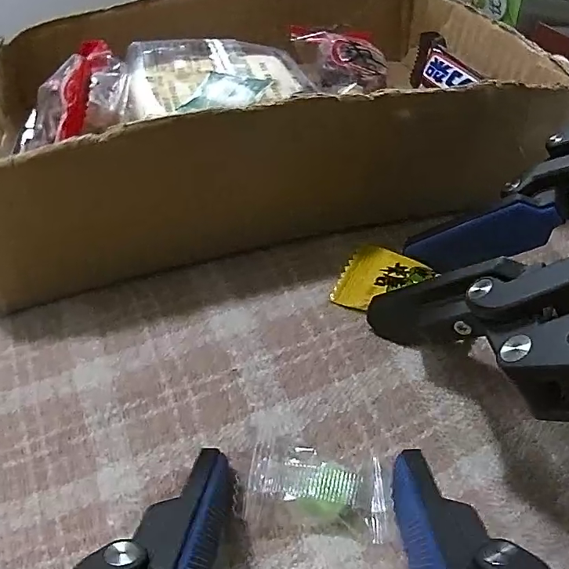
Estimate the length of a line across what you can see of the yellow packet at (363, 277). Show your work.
Real span ≈ 3.1 cm
Edge pixels: (330, 295), (406, 256)
Span in pixels = √((406 − 330)² + (295 − 256)²) = 85 px
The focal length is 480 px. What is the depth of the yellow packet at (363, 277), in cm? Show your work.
Distance from the camera = focal length × real span / span in pixels = 480 × 3.1 / 85 = 17.5 cm
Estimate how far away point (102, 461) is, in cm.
12.6
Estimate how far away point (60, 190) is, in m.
0.122
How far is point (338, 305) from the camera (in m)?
0.164
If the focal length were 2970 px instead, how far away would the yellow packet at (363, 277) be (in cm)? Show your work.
Distance from the camera = focal length × real span / span in pixels = 2970 × 3.1 / 85 = 108.3 cm
